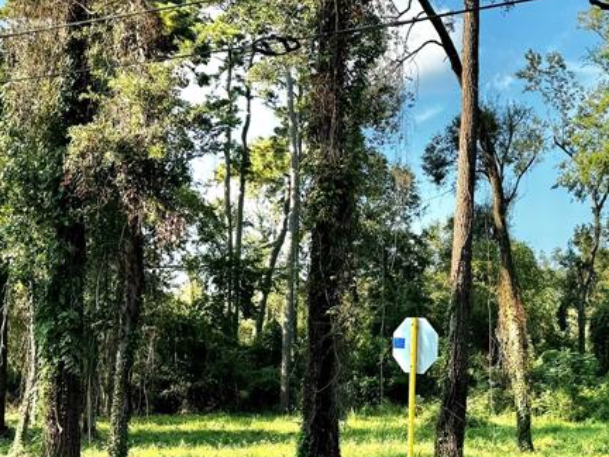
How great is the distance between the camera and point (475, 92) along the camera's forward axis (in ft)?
52.3

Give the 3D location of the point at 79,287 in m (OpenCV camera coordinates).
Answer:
(-3.43, 0.90, 13.87)

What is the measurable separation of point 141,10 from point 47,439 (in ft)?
21.7

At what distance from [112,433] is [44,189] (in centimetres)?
377

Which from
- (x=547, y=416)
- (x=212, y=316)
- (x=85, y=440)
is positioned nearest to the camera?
(x=85, y=440)

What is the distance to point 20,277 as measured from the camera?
14164mm

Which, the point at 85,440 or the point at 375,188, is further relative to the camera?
the point at 85,440

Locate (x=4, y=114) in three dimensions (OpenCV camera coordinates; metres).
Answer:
(-4.64, -1.76, 14.18)

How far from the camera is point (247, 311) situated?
134 feet

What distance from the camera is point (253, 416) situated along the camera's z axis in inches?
1317

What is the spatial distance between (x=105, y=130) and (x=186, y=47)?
5251 mm

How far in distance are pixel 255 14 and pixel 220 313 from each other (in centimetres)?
2633

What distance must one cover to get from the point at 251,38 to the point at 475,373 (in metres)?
19.6

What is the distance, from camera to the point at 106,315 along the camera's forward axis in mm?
13462

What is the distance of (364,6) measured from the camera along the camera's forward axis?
44.8 feet

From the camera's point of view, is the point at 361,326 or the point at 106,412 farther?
the point at 106,412

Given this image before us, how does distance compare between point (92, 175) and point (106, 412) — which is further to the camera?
point (106, 412)

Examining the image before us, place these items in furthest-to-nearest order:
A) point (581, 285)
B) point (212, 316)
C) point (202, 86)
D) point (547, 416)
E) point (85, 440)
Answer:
point (581, 285)
point (212, 316)
point (547, 416)
point (85, 440)
point (202, 86)

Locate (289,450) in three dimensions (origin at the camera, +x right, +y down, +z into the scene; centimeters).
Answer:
(-33, 501, 2029)

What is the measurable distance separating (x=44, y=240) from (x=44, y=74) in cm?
246

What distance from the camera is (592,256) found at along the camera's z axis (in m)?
46.9

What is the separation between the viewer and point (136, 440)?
24378 millimetres

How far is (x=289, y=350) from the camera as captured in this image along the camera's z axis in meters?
32.7
